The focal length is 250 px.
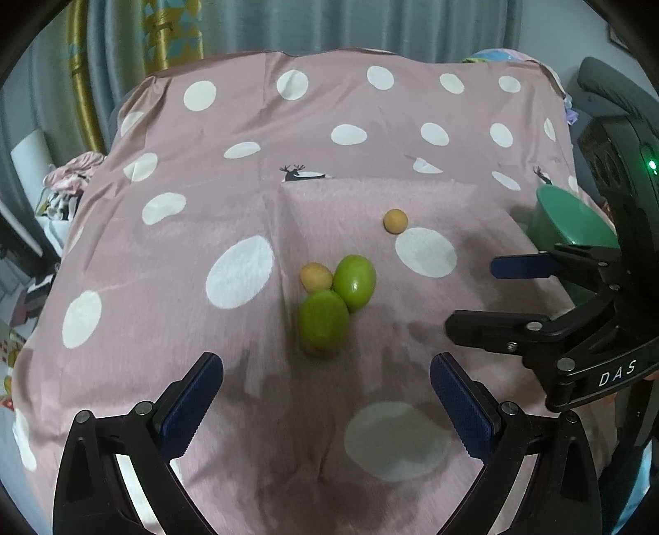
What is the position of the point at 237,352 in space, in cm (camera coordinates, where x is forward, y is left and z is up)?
(15.9, 6.1, -4.8)

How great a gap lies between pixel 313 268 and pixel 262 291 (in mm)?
45

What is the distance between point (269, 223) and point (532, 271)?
229 millimetres

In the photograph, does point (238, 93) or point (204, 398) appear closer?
point (204, 398)

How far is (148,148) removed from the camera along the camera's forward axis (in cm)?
35.1

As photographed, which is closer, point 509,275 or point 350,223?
point 509,275

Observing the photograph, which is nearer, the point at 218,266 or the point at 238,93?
the point at 218,266

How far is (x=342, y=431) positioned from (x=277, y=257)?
13.6cm

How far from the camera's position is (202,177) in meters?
0.336

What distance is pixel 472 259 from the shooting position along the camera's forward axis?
23.9 centimetres

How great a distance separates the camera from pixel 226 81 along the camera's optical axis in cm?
36.0

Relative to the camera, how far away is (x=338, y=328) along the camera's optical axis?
0.165 metres

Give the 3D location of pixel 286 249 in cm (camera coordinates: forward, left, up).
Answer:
(21.1, 3.4, 2.6)

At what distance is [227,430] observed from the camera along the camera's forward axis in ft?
0.417

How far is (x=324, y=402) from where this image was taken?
153 mm

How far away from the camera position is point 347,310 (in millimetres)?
195

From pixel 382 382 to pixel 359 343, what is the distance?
35 millimetres

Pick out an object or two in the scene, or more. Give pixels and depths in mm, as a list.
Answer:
- pink dotted cloth [246, 185]: 317 mm
